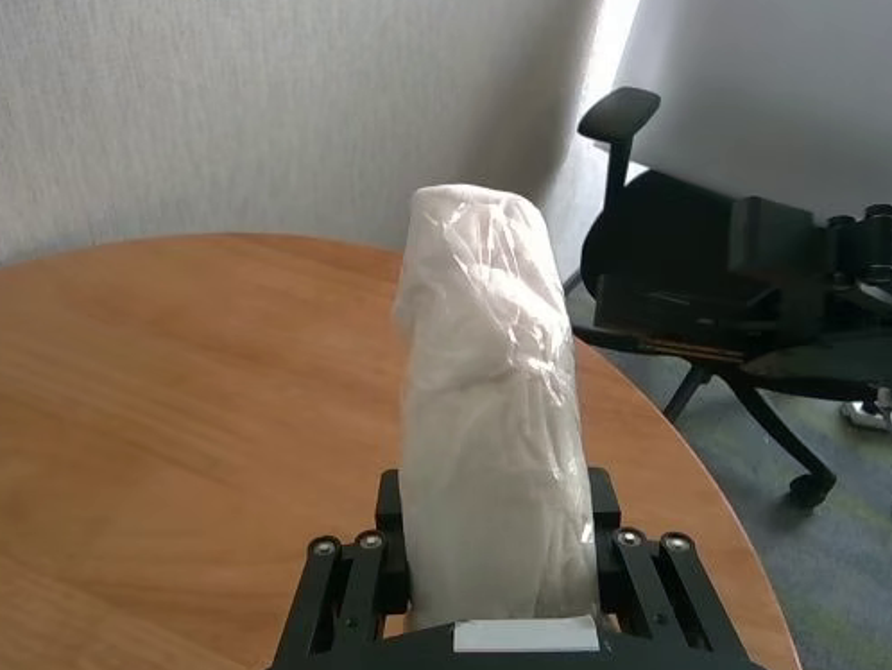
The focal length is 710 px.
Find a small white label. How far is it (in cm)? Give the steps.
Location: (570, 633)
Endpoints: (454, 634), (597, 634)
Apparent size = 597 - 454 = 143 px
True size ≈ 2.2 cm
Distance from the camera = focal length * true size / apparent size = 710 * 2.2 / 143 = 10.9 cm
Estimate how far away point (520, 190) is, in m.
1.25
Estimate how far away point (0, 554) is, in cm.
33.4
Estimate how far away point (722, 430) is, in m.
1.49
